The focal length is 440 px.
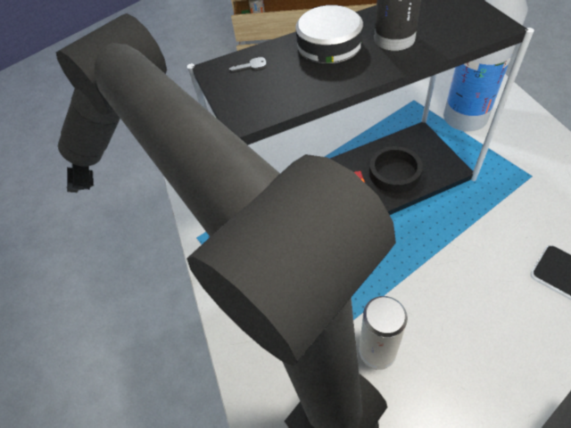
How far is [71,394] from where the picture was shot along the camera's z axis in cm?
144.4

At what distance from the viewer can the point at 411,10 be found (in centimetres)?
52.1

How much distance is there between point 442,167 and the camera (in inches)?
31.50

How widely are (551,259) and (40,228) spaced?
1.883m

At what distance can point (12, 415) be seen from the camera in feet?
4.675

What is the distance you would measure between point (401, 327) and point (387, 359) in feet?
0.295

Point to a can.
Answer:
[382,332]

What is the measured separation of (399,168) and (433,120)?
0.544 ft

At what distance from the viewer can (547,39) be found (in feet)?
7.568

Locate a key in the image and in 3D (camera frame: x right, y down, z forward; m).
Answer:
[252,64], at (-0.042, -0.193, 0.566)

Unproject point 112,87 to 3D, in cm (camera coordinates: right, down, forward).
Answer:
(-16.5, -12.1, 42.2)

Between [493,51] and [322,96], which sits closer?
[322,96]

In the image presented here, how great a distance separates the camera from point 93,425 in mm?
1380

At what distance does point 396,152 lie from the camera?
81.1 centimetres

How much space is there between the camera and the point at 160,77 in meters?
0.405

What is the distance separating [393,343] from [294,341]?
1.177 feet

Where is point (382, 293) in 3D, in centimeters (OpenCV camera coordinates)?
(15.2, 12.5, 68.1)

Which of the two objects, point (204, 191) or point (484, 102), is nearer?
point (204, 191)

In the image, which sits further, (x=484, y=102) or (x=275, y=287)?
(x=484, y=102)
